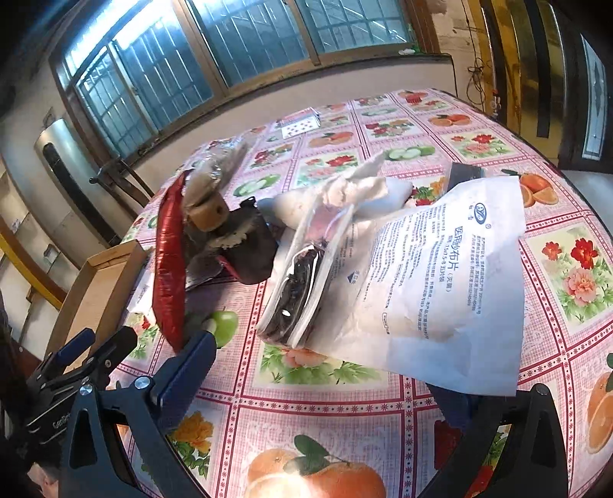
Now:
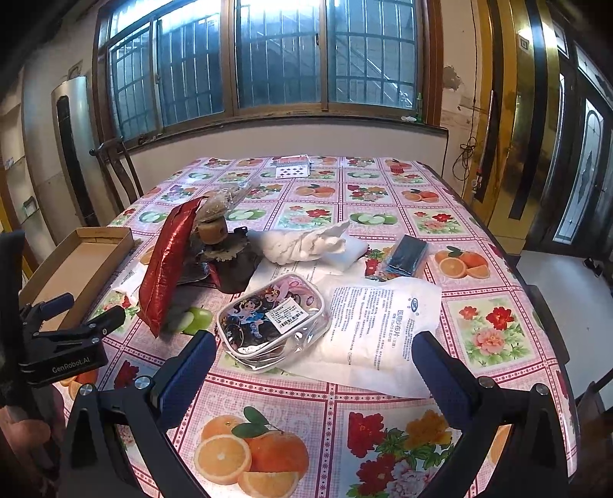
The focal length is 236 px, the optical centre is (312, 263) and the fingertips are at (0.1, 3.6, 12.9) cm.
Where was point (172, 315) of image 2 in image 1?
[192, 327]
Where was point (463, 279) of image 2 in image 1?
[533, 208]
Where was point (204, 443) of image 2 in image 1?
[252, 485]
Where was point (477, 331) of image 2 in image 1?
[566, 274]
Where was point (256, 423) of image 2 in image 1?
[312, 456]
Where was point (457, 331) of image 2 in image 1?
[546, 279]
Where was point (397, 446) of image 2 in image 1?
[494, 453]
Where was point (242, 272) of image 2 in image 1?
[263, 255]
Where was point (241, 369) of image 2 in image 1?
[283, 384]
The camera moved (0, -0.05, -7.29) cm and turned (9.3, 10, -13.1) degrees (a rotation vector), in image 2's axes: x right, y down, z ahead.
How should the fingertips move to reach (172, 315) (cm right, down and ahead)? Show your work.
In image 1: (192, 327)
Lens distortion: too large to triangulate
Estimated depth ≈ 25.3 cm
Right of the camera ≈ -17.5 cm
Down from the camera ≈ 6.5 cm
From the fingertips = (right, down, depth) - fingertips = (-17.5, 6.5, 25.3) - (0.1, 3.6, 12.9) = (-17.6, 2.9, 12.4) cm
Between the fingers? no
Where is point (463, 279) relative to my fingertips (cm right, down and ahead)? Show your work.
In image 1: (533, 208)
Lens distortion: too large to triangulate
Estimated depth ≈ 27.7 cm
Right of the camera ≈ 20.9 cm
Down from the camera ≈ 2.3 cm
From the fingertips = (right, down, depth) - fingertips = (20.9, 2.3, 27.7) - (0.1, 3.6, 12.9) = (20.8, -1.3, 14.8) cm
Between the fingers? no
